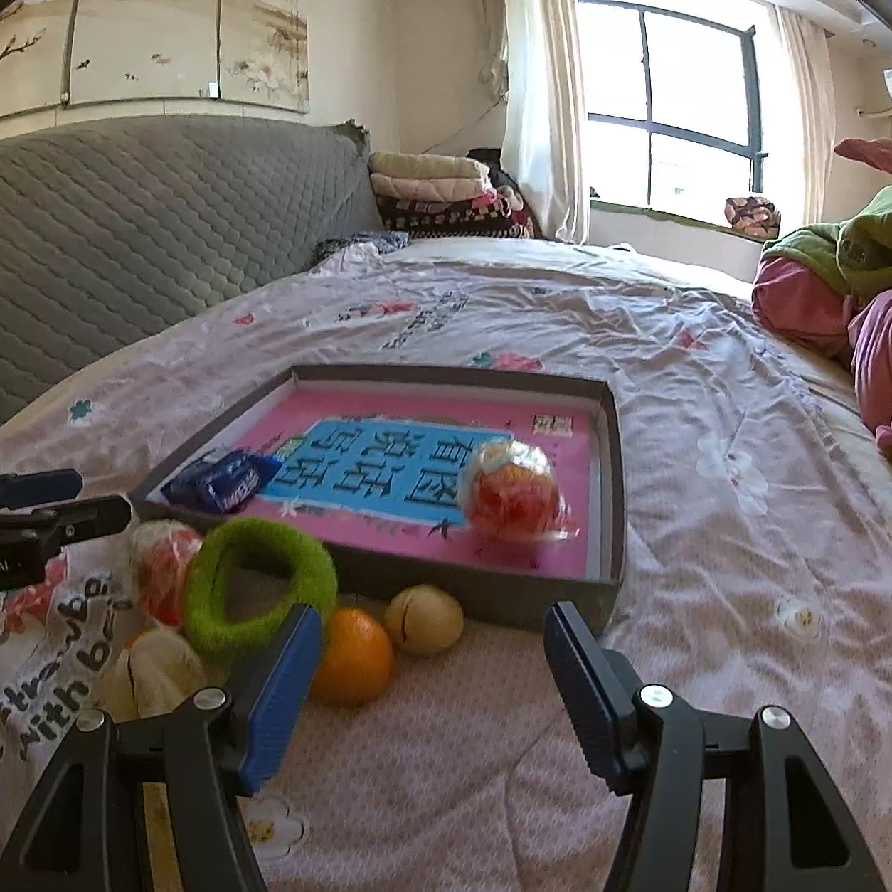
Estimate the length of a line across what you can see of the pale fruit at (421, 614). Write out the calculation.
Physical span ≈ 3.1 cm
Opposite edges: (408, 588), (442, 654)
Span in pixels = √((442 - 408)² + (654 - 588)²) = 74 px
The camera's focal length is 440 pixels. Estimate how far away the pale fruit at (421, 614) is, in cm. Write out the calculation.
Depth = focal length × physical span / span in pixels = 440 × 3.1 / 74 = 18.4 cm
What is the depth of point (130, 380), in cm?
47.8
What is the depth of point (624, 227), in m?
2.151
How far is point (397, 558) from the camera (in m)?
0.187
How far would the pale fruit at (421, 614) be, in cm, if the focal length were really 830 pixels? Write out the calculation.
Depth = focal length × physical span / span in pixels = 830 × 3.1 / 74 = 34.8 cm
